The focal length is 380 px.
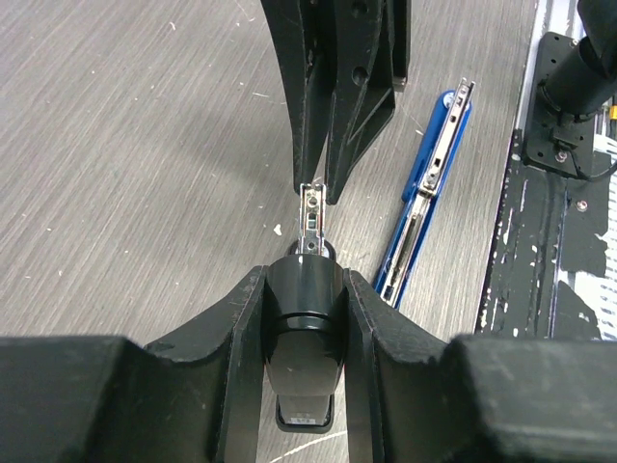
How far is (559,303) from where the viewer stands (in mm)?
336

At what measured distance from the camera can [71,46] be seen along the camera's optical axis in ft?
1.305

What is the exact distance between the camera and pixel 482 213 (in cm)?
36.7

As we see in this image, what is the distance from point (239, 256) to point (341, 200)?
10.9 centimetres

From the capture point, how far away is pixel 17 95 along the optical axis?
1.213ft

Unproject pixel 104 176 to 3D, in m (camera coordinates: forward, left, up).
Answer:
(0.346, 0.188, 0.053)

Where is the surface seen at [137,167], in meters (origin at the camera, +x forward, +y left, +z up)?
(0.353, 0.160, 0.062)

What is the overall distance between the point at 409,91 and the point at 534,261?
8.63 inches

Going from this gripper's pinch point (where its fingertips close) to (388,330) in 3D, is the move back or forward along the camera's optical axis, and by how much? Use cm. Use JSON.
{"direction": "back", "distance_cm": 6.4}

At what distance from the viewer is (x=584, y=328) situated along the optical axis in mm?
329

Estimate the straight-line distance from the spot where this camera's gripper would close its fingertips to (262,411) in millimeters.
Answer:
184

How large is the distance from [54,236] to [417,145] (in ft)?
1.151

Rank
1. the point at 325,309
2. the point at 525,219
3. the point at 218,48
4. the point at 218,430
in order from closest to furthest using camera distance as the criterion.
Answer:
the point at 218,430
the point at 325,309
the point at 525,219
the point at 218,48

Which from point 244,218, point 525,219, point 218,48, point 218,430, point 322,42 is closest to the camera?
point 218,430

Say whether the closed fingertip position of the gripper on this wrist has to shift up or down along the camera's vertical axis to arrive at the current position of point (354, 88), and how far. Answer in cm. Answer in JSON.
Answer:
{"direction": "up", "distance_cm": 9.4}

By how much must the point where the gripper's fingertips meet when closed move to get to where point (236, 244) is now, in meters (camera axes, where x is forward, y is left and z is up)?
(0.184, 0.061, 0.007)

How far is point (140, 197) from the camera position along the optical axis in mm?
342

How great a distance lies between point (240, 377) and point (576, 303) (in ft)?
1.178

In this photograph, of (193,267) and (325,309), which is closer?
(325,309)

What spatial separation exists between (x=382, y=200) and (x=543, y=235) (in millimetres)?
161

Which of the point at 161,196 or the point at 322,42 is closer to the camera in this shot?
the point at 322,42

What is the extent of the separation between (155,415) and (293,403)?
0.383 ft

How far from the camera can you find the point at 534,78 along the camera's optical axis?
434 millimetres

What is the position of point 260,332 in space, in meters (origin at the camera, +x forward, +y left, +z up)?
(0.122, 0.015, -0.032)

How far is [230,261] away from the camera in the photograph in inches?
12.88

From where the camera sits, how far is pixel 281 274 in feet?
0.395

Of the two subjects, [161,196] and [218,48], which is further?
[218,48]
